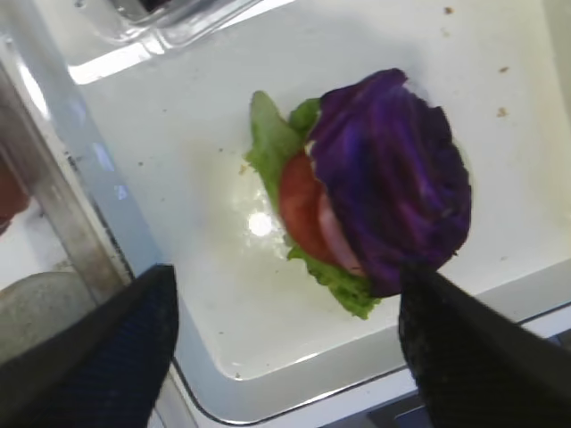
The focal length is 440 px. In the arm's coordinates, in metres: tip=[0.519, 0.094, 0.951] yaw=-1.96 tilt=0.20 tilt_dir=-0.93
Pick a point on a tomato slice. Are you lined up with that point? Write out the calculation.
Tomato slice: pixel (299, 208)
Spot straight below the gripper: (264, 203)
Error right in the image ≈ 0.014 m
Error up in the image ≈ 0.006 m
Image right, in the arm's axes = (cos(yaw), sin(yaw)) = (cos(-1.96), sin(-1.96)) = (-0.379, -0.925)
Image up, in the arm's axes = (-sin(yaw), cos(yaw)) = (0.925, -0.379)
Move = error right * image right + error up * image up = 0.014 * (-0.379, -0.925) + 0.006 * (0.925, -0.379) = (0.000, -0.015) m
New position = tip + move = (0.519, 0.094) + (0.000, -0.015) = (0.519, 0.079) m
Length of the move = sqrt(0.000^2 + (-0.015)^2) = 0.015 m
Lined up (within 0.02 m)? 0.015 < 0.02, so yes
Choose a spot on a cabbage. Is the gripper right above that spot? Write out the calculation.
Cabbage: pixel (393, 178)
Spot straight below the gripper: (264, 203)
Error right in the image ≈ 0.051 m
Error up in the image ≈ 0.021 m
Image right, in the arm's axes = (cos(yaw), sin(yaw)) = (cos(-1.96), sin(-1.96)) = (-0.379, -0.925)
Image up, in the arm's axes = (-sin(yaw), cos(yaw)) = (0.925, -0.379)
Move = error right * image right + error up * image up = 0.051 * (-0.379, -0.925) + 0.021 * (0.925, -0.379) = (0.000, -0.055) m
New position = tip + move = (0.519, 0.094) + (0.000, -0.055) = (0.519, 0.039) m
Length of the move = sqrt(0.000^2 + (-0.055)^2) = 0.055 m
Lined up (within 0.02 m)? 0.055 >= 0.02, so no
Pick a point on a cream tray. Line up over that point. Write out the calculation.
Cream tray: pixel (224, 295)
Spot straight below the gripper: (264, 203)
Error right in the image ≈ -0.023 m
Error up in the image ≈ -0.053 m
Image right, in the arm's axes = (cos(yaw), sin(yaw)) = (cos(-1.96), sin(-1.96)) = (-0.379, -0.925)
Image up, in the arm's axes = (-sin(yaw), cos(yaw)) = (0.925, -0.379)
Move = error right * image right + error up * image up = -0.023 * (-0.379, -0.925) + (-0.053) * (0.925, -0.379) = (-0.040, 0.041) m
New position = tip + move = (0.519, 0.094) + (-0.040, 0.041) = (0.479, 0.135) m
Length of the move = sqrt((-0.040)^2 + 0.041^2) = 0.057 m
Lined up before the move (within 0.02 m)? 0.057 >= 0.02, so no
